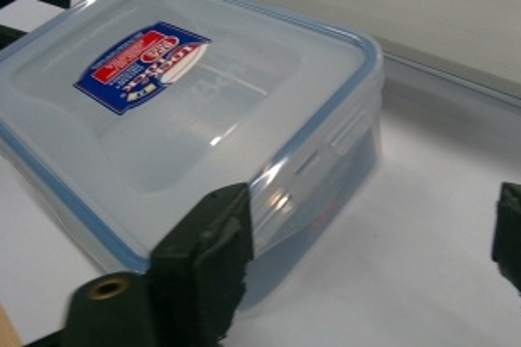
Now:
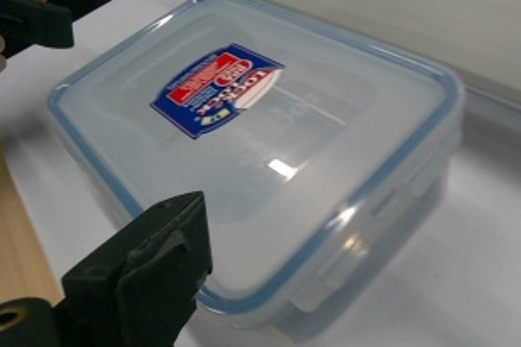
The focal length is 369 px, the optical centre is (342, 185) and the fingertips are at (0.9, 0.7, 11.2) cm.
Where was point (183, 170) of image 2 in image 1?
[109, 145]
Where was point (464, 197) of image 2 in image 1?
[399, 163]
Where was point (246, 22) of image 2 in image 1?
[173, 0]
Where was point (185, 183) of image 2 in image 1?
[112, 158]
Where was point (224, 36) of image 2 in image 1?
[150, 14]
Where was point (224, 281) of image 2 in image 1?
[146, 243]
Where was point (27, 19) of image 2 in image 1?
out of view
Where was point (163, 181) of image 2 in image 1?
[89, 158]
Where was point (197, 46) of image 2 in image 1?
[122, 26]
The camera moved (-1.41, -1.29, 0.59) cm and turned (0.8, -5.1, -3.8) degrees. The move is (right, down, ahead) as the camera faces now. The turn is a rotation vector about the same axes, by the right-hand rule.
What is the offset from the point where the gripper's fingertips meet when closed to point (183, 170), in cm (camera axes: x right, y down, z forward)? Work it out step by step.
Match in image 1: (109, 145)
Lens distortion: small
With the camera's turn undone = (109, 145) rotated by (-0.8, 5.1, 3.8) degrees = (156, 139)
Shift in y = 139 - 170 = -31 px
Pixels from centre = 139 - 185 = -46 px
Depth = (focal length × move down - pixels from centre × move ahead) / shift = (369 × (-1.29) - (-46) × 0.59) / (-31) = (-476.01 - (-27.14)) / (-31) = -448.87 / (-31) = 14.5 cm
Right of the camera = (x - centre x) × depth / focal length = (183 - 342) × 14.5 / 369 = -6.2 cm
Down from the camera = (y - centre y) × depth / focal length = (170 - 185) × 14.5 / 369 = -0.6 cm
Offset = (right, down, depth) - fingertips = (-6.2, -0.6, 14.5) - (0.9, 0.7, 11.2) = (-7.1, -1.3, 3.3) cm
Between the fingers? no
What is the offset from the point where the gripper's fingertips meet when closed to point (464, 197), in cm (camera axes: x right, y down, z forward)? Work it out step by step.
Match in image 1: (399, 163)
Lens distortion: small
With the camera's turn undone = (399, 163) rotated by (-0.8, 5.1, 3.8) degrees = (434, 173)
Shift in x = 434 - 464 = -30 px
Pixels from centre = 434 - 342 = 92 px
Depth = (focal length × move right - pixels from centre × move ahead) / shift = (369 × (-1.41) - 92 × 0.59) / (-30) = (-520.29 - 54.28) / (-30) = -574.57 / (-30) = 19.2 cm
Right of the camera = (x - centre x) × depth / focal length = (464 - 342) × 19.2 / 369 = 6.3 cm
Down from the camera = (y - centre y) × depth / focal length = (197 - 185) × 19.2 / 369 = 0.6 cm
Offset = (right, down, depth) - fingertips = (6.3, 0.6, 19.2) - (0.9, 0.7, 11.2) = (5.4, -0.1, 8.0) cm
Between the fingers? no
